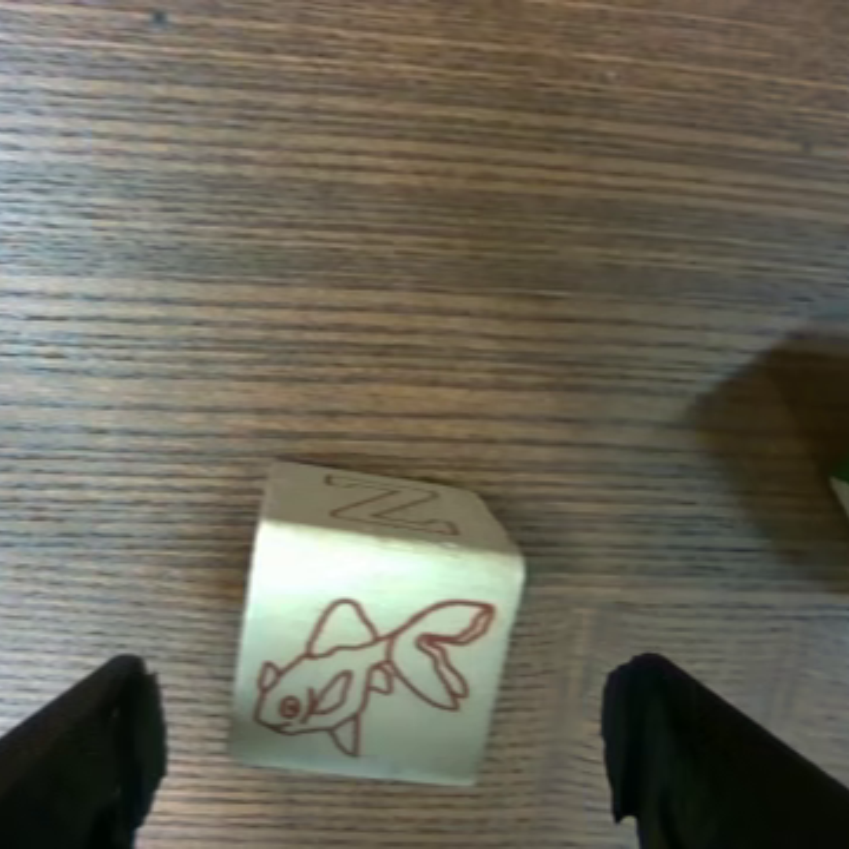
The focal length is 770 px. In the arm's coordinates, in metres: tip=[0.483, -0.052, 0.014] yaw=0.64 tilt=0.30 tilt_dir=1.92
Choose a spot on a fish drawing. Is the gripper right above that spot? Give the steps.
Fish drawing: pixel (354, 661)
Going straight down, the gripper lands at: (388, 697)
Error right in the image ≈ -0.004 m
Error up in the image ≈ 0.009 m
Image right, in the arm's axes = (cos(yaw), sin(yaw)) = (cos(0.64), sin(0.64)) = (0.802, 0.597)
Image up, in the arm's axes = (-sin(yaw), cos(yaw)) = (-0.597, 0.802)
Move = error right × image right + error up × image up = -0.004 × (0.802, 0.597) + 0.009 × (-0.597, 0.802) = (-0.009, 0.005) m
Goal = tip + move = (0.483, -0.052) + (-0.009, 0.005) = (0.474, -0.047) m
Distance to move = √((-0.009)² + 0.005²) = 0.010 m
Lined up (within 0.02 m)? 0.010 < 0.02, so yes
